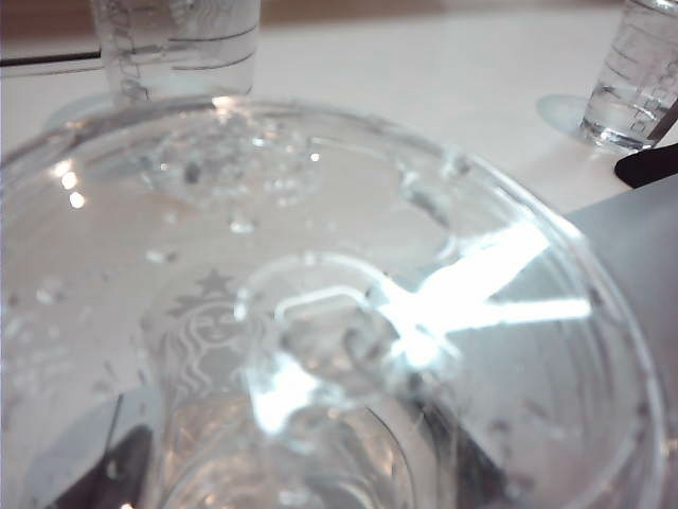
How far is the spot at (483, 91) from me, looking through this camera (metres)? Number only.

0.435

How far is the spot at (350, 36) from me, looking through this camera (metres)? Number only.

0.481

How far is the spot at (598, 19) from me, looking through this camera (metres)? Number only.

0.687

